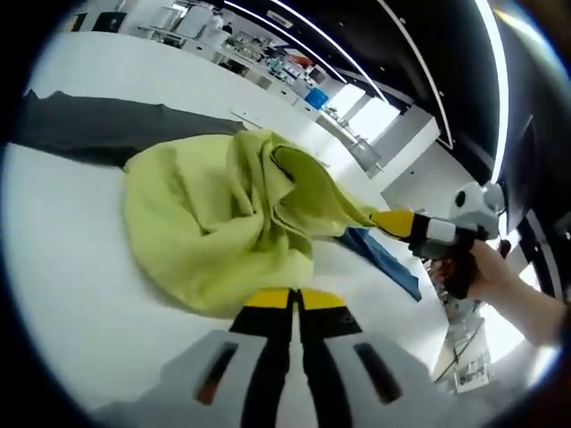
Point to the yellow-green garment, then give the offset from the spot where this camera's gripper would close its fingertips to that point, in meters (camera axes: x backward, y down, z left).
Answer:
[204,222], offset (-0.011, -0.039, 0.067)

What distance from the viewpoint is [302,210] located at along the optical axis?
172 mm

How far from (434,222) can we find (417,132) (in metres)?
4.566

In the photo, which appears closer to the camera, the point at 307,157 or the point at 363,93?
the point at 307,157

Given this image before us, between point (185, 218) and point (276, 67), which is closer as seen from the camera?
point (185, 218)

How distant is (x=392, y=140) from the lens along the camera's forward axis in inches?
153.25

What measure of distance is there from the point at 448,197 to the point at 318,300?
520.5cm

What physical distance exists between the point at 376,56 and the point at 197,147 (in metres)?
4.935

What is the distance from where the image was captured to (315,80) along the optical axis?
443.3 cm

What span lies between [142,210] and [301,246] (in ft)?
0.457

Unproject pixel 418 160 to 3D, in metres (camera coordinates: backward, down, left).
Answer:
(-4.293, -1.351, -3.509)

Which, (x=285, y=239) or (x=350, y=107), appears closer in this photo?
(x=285, y=239)

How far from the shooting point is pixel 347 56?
3.806m

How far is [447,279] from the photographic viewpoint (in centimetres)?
18.3

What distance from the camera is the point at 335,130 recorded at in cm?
288.2

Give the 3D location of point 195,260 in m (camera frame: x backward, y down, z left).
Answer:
(-0.108, 0.035, 0.065)

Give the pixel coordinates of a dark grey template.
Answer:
(98, 125)

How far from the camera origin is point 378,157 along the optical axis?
8.659 feet

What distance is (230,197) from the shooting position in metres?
0.173
